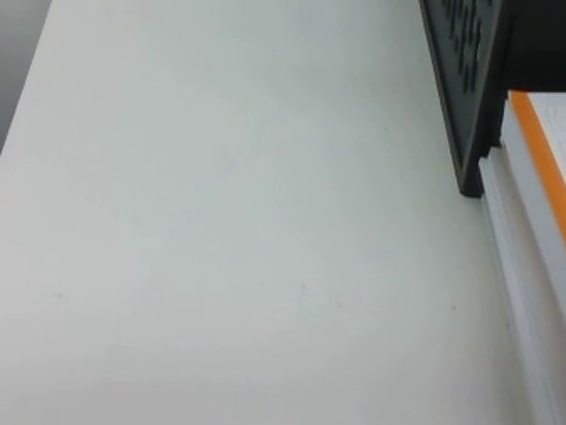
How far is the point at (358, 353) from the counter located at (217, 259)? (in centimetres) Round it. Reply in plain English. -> A string stretched from the point at (358, 353) to the counter located at (217, 259) would measure 6 cm.
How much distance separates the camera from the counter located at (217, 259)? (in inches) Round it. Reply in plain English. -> Looking through the camera, the counter located at (217, 259) is about 14 in away.
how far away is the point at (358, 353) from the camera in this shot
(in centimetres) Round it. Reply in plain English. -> Along the camera's viewing axis, the point at (358, 353) is 34 cm out.
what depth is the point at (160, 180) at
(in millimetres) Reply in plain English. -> In this image, the depth of the point at (160, 180) is roughly 397 mm.
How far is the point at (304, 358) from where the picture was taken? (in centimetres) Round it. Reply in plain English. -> The camera sees the point at (304, 358) at a depth of 34 cm.
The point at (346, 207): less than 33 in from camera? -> Yes
